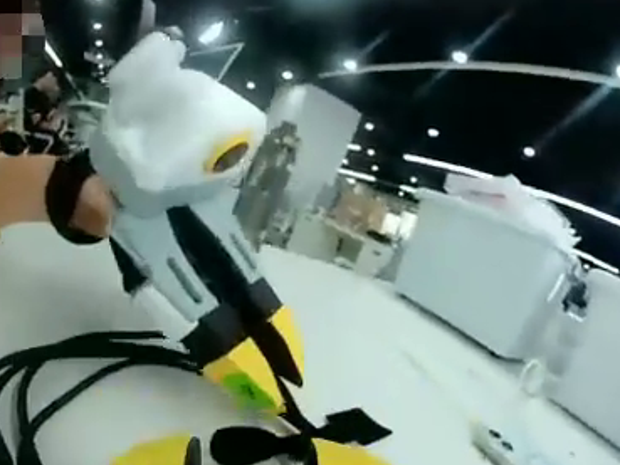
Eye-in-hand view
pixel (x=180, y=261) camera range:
0.169 m
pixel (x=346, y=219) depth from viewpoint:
4.569 m
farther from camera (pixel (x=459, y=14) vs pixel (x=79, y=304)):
pixel (x=459, y=14)
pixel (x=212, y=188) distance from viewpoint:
0.191 m
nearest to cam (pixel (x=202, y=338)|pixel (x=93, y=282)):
pixel (x=202, y=338)
